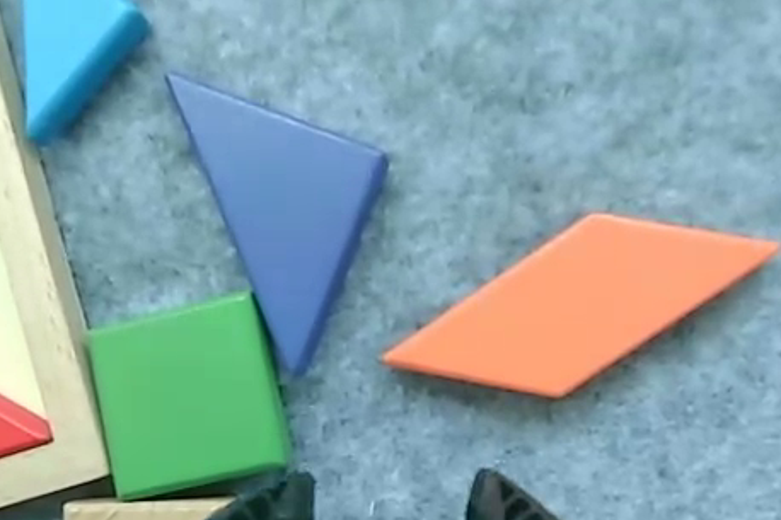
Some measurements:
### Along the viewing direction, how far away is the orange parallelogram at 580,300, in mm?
Close to 149 millimeters.

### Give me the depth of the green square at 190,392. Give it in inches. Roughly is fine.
The green square at 190,392 sits about 6 inches away.

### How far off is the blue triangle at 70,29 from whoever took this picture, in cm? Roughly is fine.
Estimated at 16 centimeters.

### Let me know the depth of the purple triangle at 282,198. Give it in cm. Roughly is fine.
It's about 16 centimeters away.

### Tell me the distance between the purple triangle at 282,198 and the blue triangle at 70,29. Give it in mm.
Around 57 millimeters, point to point.

